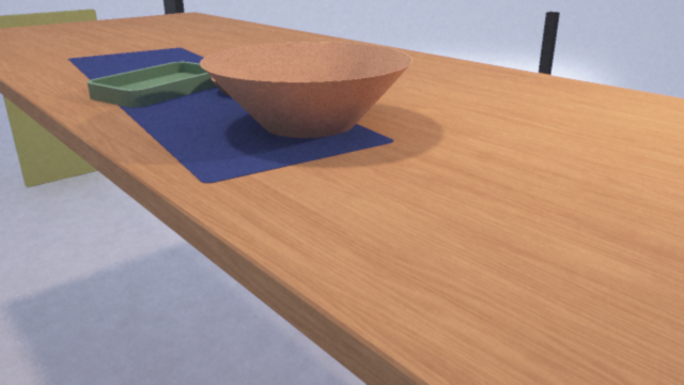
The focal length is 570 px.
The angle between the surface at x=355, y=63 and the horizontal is 50 degrees.
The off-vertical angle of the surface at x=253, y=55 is 39 degrees.
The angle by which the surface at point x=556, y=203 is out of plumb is 90 degrees.
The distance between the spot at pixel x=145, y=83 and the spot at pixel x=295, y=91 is 14.7 inches.
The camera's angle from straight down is 66 degrees.
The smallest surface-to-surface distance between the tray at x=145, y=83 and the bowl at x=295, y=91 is 4.7 inches.
